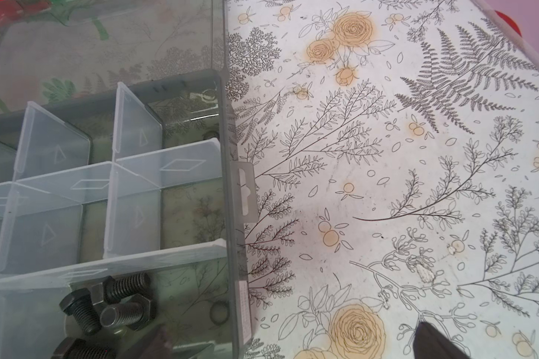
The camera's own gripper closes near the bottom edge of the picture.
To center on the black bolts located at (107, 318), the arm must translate left.
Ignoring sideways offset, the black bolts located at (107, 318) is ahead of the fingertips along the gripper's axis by 0.05 meters.
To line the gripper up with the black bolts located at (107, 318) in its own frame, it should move 0.12 meters left and 0.05 meters down.
